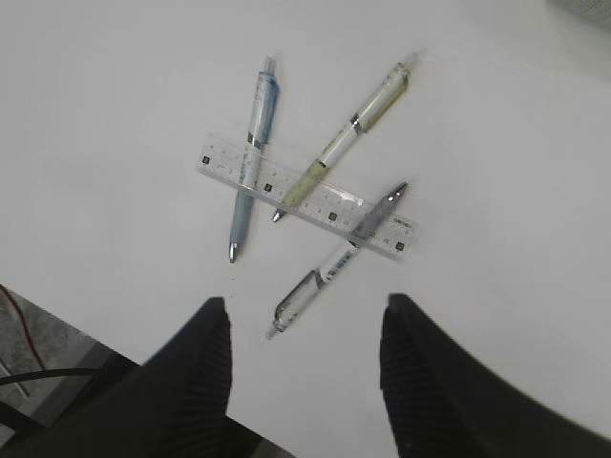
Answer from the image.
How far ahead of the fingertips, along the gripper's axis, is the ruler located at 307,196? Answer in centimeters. 20.6
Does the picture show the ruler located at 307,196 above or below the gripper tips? above
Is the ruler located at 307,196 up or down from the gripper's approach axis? down
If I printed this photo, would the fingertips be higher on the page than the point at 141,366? yes
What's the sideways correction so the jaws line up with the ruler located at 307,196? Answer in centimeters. 0.7 right
